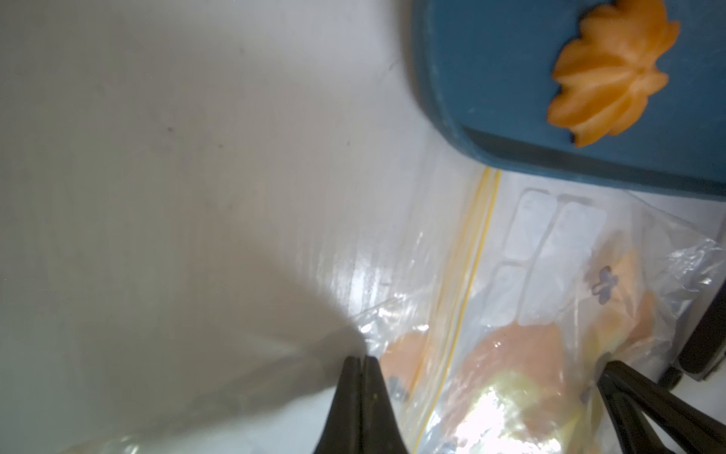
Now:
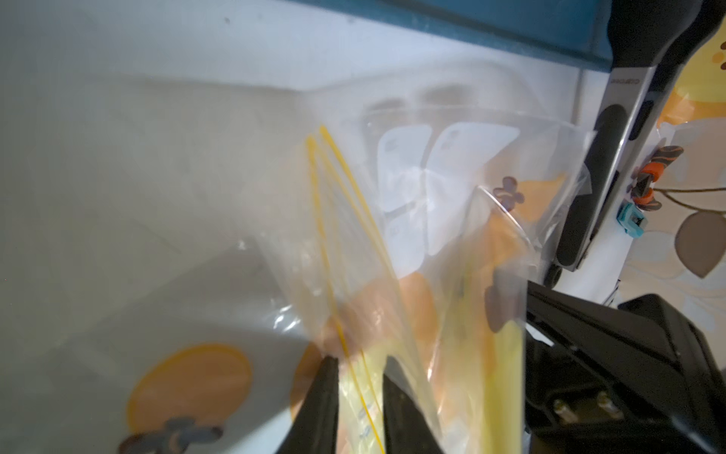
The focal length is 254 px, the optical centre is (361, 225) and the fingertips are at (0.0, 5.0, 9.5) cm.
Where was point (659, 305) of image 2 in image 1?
out of view
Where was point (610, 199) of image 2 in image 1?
out of view
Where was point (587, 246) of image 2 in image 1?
[719, 361]
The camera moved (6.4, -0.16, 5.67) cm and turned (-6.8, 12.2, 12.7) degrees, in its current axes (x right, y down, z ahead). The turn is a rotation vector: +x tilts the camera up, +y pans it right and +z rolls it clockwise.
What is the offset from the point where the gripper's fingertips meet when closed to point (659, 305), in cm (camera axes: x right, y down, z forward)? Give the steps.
In image 1: out of view, so can't triangulate
Depth by eye: about 13.3 cm
Right of the camera: about 15.7 cm
Down from the camera: about 3.9 cm
From the fingertips = (right, down, depth) - fingertips = (15.7, 3.9, 13.3) - (0.0, 5.0, 9.5) = (15.7, -1.1, 3.8) cm
Between the fingers? no
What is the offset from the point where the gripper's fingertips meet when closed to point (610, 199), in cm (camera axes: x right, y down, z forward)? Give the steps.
In image 1: out of view, so can't triangulate
Depth by eye: about 19.0 cm
Right of the camera: about 18.7 cm
Down from the camera: about -1.8 cm
From the fingertips = (right, down, depth) - fingertips = (18.7, -1.8, 19.0) - (0.0, 5.0, 9.5) = (18.7, -6.8, 9.5) cm
Between the fingers? no
